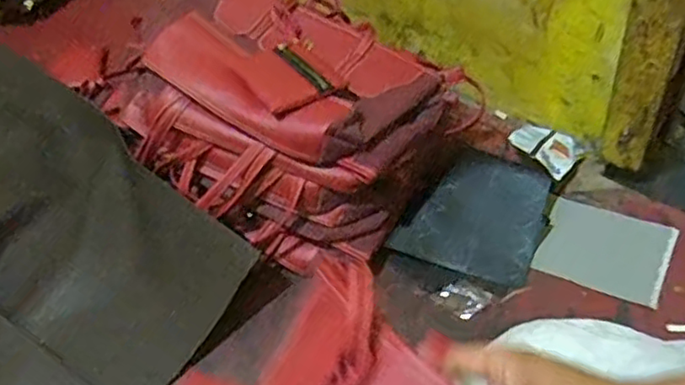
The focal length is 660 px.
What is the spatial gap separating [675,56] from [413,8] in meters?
0.470

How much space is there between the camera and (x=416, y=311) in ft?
2.804

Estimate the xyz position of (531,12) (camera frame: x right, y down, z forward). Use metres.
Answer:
(0.265, -0.253, 0.926)

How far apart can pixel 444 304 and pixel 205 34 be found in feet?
1.605

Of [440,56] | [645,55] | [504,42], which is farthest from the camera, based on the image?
[440,56]

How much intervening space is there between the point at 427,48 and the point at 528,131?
9.69 inches

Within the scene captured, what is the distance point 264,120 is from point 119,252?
0.296 meters

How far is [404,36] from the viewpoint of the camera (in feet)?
3.836

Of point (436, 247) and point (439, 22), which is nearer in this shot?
point (436, 247)

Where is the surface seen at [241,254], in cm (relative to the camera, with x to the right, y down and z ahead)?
(-13.7, 8.4, 90.4)

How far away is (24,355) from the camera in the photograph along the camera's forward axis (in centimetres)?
90.3

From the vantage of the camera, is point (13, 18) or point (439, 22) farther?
point (13, 18)

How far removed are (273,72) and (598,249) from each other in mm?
499

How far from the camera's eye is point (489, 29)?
101.5 centimetres

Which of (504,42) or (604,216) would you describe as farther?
(504,42)

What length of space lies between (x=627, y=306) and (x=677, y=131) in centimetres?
32.2

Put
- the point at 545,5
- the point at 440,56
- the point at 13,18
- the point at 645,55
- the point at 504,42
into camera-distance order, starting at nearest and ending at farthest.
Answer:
the point at 645,55 < the point at 545,5 < the point at 504,42 < the point at 440,56 < the point at 13,18

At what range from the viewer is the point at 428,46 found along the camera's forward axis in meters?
1.140

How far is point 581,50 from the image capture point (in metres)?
0.884

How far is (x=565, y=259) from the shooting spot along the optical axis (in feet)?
2.961

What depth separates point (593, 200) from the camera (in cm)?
93.7

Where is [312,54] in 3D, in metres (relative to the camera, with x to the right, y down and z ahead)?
(-0.041, -0.185, 0.893)

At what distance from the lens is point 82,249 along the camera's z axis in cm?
93.8
